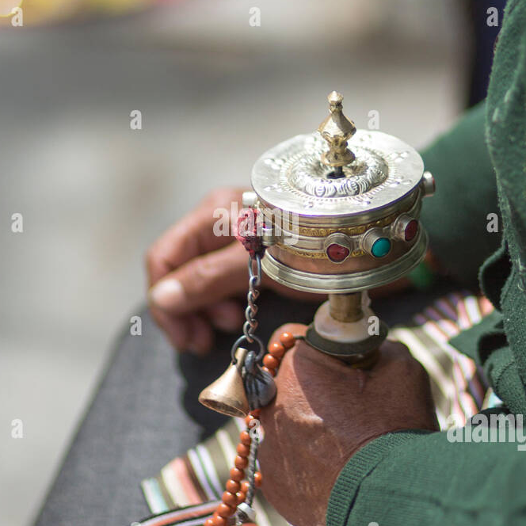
the prayer wheel finial located at (337,135) actual length = 0.039 meters
est. distance the prayer wheel finial located at (337,135) to the sweater cuff located at (350,493) = 0.170 meters
